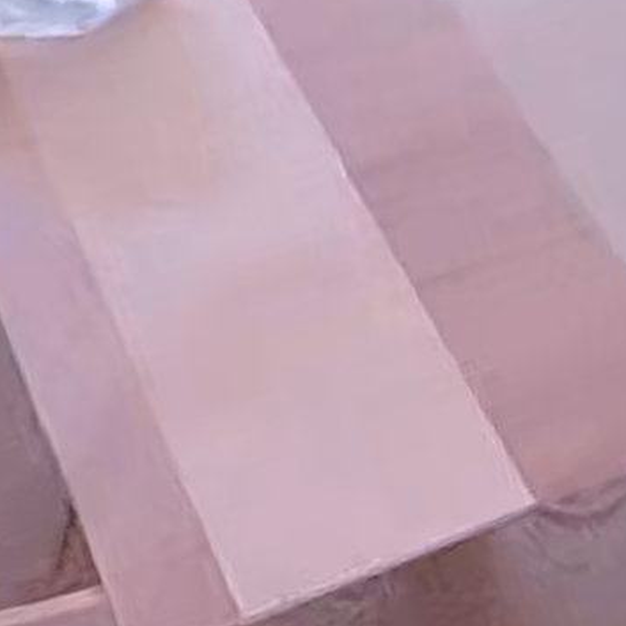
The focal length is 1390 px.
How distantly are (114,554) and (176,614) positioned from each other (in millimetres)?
46

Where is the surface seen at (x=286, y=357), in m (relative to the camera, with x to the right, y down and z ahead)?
(-0.014, 0.024, 0.744)

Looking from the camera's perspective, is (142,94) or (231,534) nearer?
(231,534)

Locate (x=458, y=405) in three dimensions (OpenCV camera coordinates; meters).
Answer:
(0.077, 0.049, 0.732)

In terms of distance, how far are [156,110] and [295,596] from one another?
0.33 metres

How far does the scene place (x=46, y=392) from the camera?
2.410 ft

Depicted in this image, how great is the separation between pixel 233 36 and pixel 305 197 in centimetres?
15.6

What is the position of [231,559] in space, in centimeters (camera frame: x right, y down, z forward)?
(-4.0, 12.2, 68.5)

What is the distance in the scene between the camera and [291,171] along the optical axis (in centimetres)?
80.3

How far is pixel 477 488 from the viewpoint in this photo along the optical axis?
0.71m

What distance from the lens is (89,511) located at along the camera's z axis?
704 millimetres

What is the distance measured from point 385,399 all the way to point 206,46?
11.12 inches

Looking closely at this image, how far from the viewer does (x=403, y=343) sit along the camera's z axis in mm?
747

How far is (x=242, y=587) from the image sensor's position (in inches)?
26.68

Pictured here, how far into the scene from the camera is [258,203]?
0.79 metres

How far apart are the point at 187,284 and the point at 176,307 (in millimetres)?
15

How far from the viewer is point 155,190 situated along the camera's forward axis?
79.9 cm

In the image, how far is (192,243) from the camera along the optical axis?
0.77 m

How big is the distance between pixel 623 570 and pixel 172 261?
0.95m
